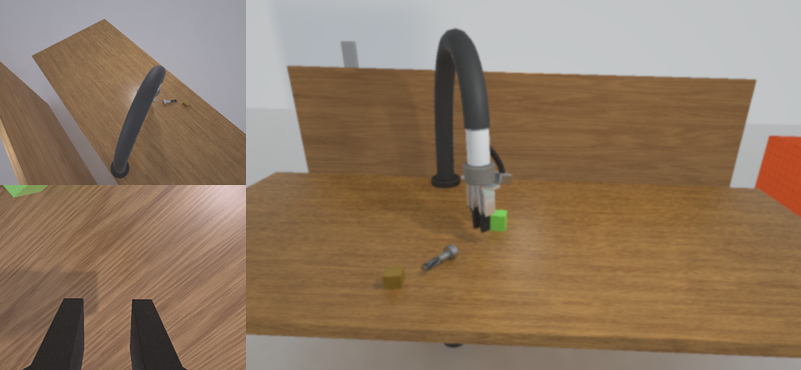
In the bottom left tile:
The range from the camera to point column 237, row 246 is 0.14 m.
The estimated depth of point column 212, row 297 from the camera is 0.15 m.
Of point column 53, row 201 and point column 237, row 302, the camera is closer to point column 53, row 201.
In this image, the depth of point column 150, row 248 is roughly 0.13 m.
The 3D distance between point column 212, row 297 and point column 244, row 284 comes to 0.02 m.
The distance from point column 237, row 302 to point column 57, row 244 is 0.10 m.
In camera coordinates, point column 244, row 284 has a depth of 0.14 m.
